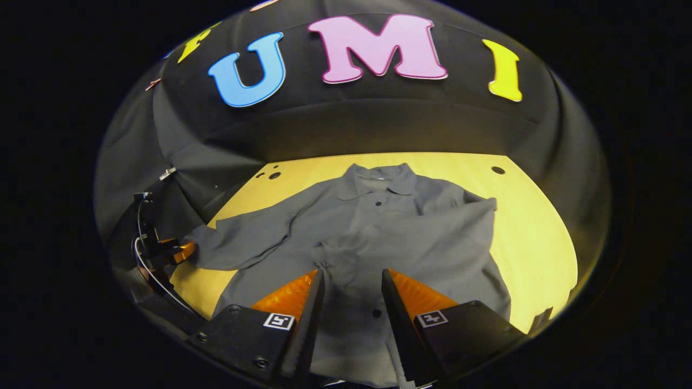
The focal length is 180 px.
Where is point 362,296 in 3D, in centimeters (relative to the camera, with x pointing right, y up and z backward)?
(2.4, -17.0, -22.9)

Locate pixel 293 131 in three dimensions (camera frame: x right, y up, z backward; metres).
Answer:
(-0.196, 0.288, -0.579)

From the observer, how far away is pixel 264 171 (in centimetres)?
74.5

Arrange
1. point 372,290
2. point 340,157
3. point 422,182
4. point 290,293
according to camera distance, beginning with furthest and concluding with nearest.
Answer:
1. point 340,157
2. point 422,182
3. point 372,290
4. point 290,293

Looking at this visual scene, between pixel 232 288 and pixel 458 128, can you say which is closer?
pixel 232 288

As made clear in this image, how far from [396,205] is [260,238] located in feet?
1.106

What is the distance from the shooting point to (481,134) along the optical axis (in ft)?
1.498

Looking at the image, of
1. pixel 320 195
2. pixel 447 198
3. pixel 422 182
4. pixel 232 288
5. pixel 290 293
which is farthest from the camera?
pixel 320 195

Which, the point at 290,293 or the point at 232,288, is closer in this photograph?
the point at 290,293

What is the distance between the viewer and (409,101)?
1.406 ft

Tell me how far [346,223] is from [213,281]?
0.376 m

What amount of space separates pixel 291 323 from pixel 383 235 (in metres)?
0.279

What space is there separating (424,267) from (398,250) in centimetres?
6.1

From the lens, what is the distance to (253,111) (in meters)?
0.492

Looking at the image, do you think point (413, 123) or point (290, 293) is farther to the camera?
point (413, 123)

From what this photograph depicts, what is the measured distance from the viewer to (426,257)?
0.818ft

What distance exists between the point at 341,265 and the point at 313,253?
67 millimetres

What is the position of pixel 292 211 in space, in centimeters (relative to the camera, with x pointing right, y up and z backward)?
(-14.3, -3.7, -43.9)

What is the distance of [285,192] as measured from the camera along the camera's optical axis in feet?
1.829

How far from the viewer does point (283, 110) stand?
49.7 cm

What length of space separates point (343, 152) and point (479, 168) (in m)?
0.524

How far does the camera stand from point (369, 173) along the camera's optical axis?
528 mm

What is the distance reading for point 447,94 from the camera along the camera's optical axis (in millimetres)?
371
